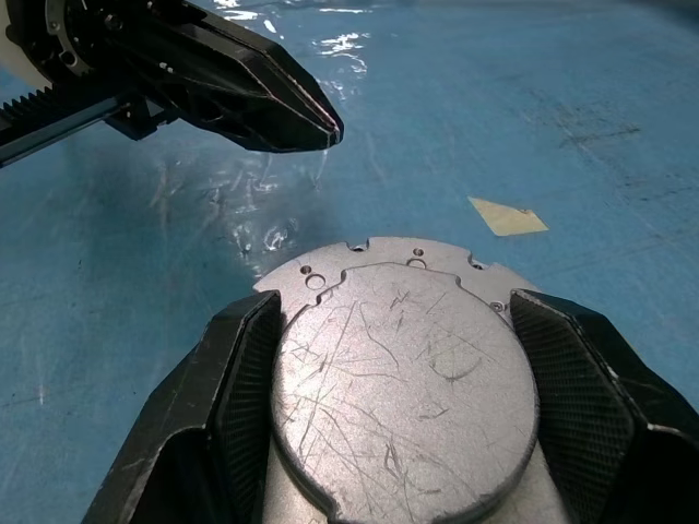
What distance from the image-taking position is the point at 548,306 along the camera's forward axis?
85 millimetres

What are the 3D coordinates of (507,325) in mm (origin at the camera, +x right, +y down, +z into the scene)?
(34, 13, 90)

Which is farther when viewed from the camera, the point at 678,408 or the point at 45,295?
the point at 45,295

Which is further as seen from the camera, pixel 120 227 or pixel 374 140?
pixel 374 140

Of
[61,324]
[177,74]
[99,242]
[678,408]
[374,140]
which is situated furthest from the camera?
[374,140]

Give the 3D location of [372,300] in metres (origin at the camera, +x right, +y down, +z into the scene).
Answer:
(0.006, 0.008, 0.097)

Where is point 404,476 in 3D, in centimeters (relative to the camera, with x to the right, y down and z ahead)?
(0.9, 3.4, 6.9)

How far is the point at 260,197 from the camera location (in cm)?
21.2

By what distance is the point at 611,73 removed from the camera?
307 millimetres

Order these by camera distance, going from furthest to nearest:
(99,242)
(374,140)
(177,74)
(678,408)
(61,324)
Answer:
1. (374,140)
2. (99,242)
3. (61,324)
4. (177,74)
5. (678,408)

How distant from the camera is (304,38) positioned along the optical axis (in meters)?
0.36

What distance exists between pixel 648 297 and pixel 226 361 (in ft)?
0.54

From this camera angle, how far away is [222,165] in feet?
0.76

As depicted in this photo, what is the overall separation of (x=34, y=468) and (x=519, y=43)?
40.6 centimetres

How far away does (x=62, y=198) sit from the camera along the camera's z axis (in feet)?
0.70

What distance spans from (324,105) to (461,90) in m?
0.21

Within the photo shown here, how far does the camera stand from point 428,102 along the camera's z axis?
0.917 feet

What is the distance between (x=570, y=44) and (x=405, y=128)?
0.654 feet

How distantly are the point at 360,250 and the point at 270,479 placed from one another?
62 millimetres

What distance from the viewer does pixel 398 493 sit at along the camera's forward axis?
0.219ft

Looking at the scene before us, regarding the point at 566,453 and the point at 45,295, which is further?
the point at 45,295

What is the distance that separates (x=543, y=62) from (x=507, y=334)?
310 millimetres

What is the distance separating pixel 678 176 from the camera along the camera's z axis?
0.22 metres
